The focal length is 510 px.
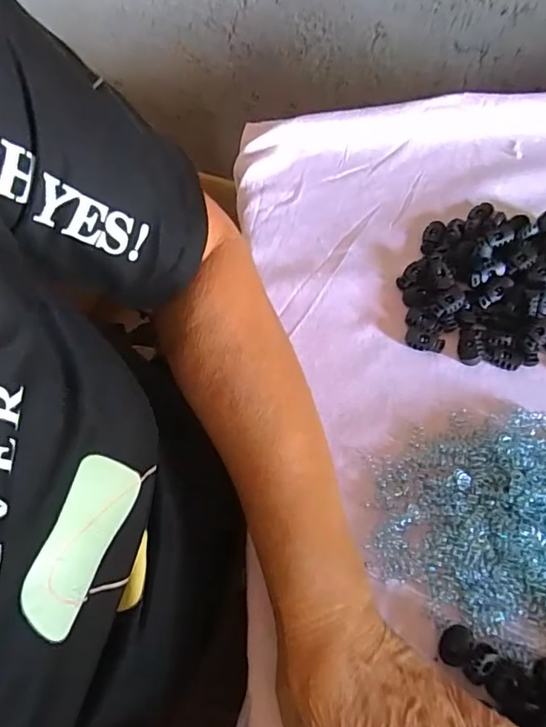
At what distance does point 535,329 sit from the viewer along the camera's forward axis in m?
0.363

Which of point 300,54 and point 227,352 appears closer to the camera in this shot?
point 227,352

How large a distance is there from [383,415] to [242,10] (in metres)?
0.661

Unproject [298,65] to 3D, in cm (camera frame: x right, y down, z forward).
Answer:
(3.9, -43.6, 81.2)

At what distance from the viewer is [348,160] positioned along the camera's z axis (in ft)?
1.536

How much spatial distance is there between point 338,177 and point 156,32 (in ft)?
1.674

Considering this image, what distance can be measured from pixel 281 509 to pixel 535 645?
0.573 feet

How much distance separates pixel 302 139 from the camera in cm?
46.7

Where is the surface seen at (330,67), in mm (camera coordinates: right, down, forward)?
(87, -433, 810)

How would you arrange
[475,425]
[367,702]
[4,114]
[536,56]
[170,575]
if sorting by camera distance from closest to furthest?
1. [4,114]
2. [367,702]
3. [170,575]
4. [475,425]
5. [536,56]

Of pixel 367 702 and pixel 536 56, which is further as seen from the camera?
pixel 536 56

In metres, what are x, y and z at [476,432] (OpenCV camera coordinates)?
(0.139, 0.048, 0.344)

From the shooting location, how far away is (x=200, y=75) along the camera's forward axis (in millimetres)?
835

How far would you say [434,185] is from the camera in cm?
45.1

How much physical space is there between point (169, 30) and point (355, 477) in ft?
2.424

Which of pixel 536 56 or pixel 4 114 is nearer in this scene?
pixel 4 114

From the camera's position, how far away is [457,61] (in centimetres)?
78.0

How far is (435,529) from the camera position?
310mm

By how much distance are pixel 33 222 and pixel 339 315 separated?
23.5 cm

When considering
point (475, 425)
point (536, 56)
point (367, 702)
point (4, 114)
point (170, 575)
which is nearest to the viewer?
point (4, 114)

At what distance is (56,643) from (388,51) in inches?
33.00

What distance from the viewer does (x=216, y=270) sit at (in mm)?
290

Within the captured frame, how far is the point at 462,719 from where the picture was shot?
245 millimetres
